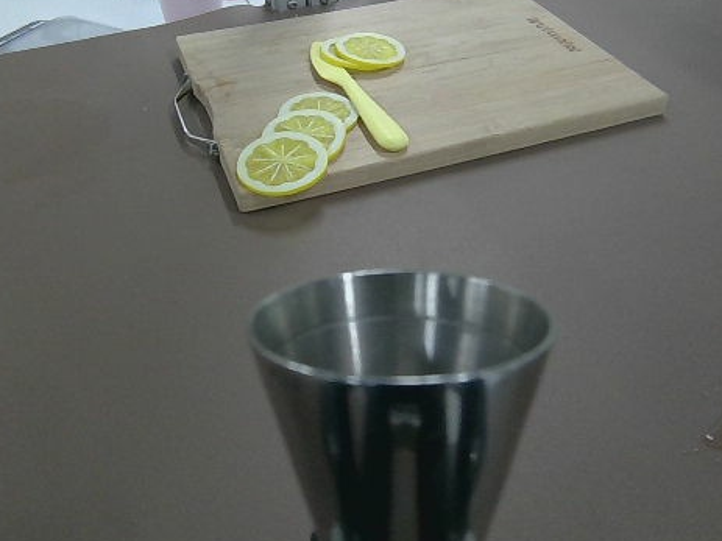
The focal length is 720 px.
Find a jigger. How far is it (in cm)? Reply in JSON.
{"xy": [438, 401], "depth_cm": 10.2}
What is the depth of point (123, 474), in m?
0.32
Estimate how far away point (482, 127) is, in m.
0.51
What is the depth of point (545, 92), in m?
0.55
